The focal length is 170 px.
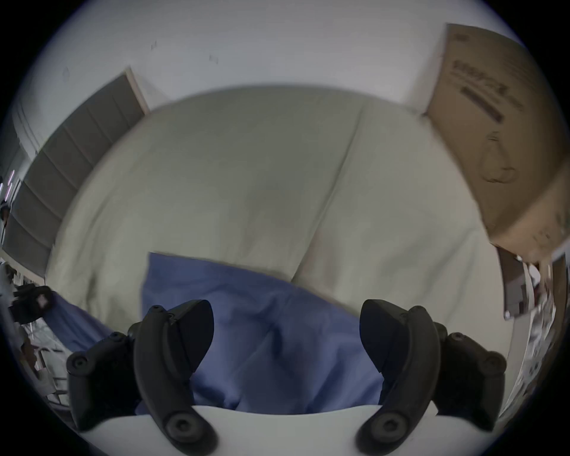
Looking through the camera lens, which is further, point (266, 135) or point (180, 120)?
point (180, 120)

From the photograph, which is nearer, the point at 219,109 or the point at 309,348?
the point at 309,348

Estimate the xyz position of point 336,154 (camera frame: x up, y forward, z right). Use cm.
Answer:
(12.7, 26.4, 8.8)

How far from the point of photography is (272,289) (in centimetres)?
16.9

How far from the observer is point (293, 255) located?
0.19 metres

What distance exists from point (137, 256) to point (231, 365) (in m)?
0.21

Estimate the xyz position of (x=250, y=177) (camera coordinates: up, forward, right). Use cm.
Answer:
(7.8, 24.6, -5.2)

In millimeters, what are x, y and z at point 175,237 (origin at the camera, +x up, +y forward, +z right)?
(-13, 204, -152)

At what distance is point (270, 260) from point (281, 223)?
0.160 feet

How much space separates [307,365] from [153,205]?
12.74 inches

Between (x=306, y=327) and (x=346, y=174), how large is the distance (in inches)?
8.51

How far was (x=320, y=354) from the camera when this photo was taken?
0.441 feet

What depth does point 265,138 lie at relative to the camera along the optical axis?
0.966 feet

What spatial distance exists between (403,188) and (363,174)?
74 millimetres

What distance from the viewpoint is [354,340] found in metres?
0.14

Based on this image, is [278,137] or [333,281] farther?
[278,137]

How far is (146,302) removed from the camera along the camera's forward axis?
0.16 meters

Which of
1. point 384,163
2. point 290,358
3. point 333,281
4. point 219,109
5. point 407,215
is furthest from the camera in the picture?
point 219,109

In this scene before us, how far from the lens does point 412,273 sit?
0.541 ft

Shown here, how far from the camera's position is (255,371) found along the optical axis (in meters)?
0.13

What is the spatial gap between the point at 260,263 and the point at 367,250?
12.5cm

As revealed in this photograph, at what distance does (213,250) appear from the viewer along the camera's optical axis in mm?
193

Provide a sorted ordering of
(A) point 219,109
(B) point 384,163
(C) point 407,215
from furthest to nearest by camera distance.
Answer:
1. (A) point 219,109
2. (B) point 384,163
3. (C) point 407,215
